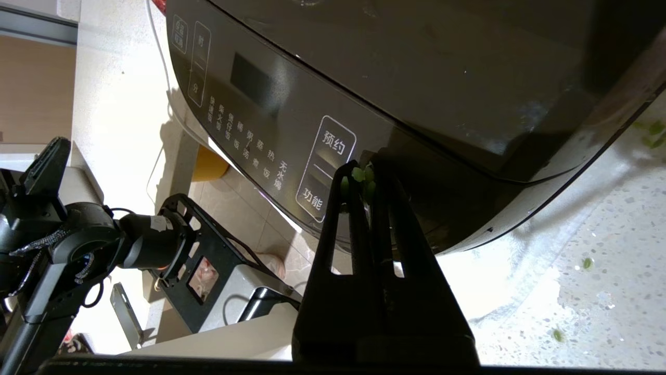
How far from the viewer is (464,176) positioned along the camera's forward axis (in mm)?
99

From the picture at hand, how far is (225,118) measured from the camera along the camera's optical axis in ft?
0.571

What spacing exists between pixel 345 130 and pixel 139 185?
73.0cm

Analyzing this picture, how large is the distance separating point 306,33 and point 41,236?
45.0 cm

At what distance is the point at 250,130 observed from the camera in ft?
0.530

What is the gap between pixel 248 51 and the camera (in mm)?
146

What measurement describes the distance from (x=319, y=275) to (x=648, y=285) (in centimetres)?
28.0

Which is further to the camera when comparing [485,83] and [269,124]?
[269,124]

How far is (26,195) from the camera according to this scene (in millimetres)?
392

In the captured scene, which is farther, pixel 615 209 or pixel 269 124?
pixel 615 209

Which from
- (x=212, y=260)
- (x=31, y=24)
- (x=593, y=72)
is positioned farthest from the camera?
(x=31, y=24)

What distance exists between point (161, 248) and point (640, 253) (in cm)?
53.8

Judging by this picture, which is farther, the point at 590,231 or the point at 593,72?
the point at 590,231

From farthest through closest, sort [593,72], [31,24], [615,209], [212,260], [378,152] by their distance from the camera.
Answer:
[31,24] → [212,260] → [615,209] → [378,152] → [593,72]

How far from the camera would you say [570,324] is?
0.266 metres

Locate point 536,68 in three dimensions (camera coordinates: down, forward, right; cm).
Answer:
(-2.9, 8.0, 4.9)

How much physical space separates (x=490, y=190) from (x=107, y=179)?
960mm

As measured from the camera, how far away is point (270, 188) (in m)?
0.162

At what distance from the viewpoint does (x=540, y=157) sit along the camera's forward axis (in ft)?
0.287

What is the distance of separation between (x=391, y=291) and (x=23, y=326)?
53.6 centimetres

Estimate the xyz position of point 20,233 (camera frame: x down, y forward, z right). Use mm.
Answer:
(51, 381, -357)

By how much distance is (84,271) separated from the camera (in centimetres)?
43.4

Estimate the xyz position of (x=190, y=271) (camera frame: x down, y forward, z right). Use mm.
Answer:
(130, 525, -224)
